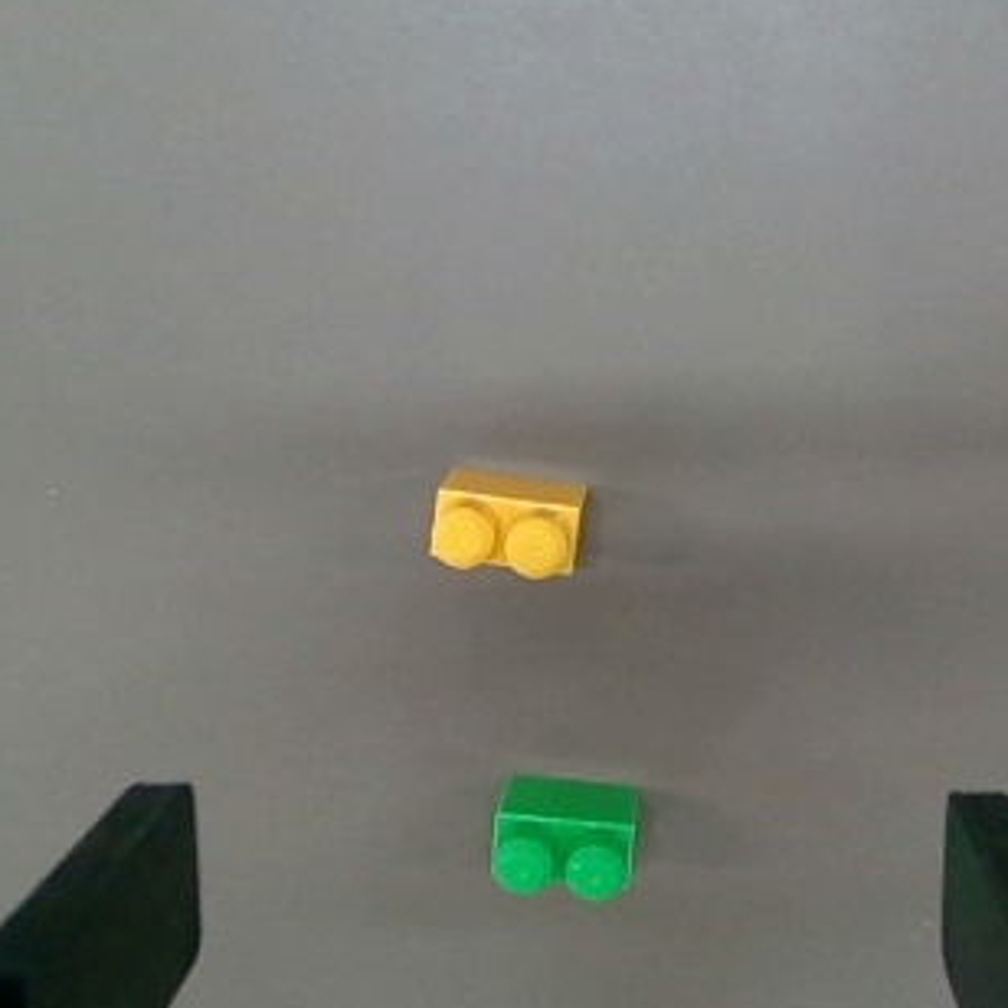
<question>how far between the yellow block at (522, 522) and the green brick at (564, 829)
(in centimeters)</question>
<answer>15cm</answer>
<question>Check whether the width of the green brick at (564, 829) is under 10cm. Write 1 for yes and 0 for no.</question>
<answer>1</answer>
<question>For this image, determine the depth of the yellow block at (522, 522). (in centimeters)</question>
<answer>54cm</answer>
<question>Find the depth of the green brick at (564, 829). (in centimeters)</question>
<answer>57cm</answer>
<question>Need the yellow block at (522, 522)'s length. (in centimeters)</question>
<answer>6cm</answer>
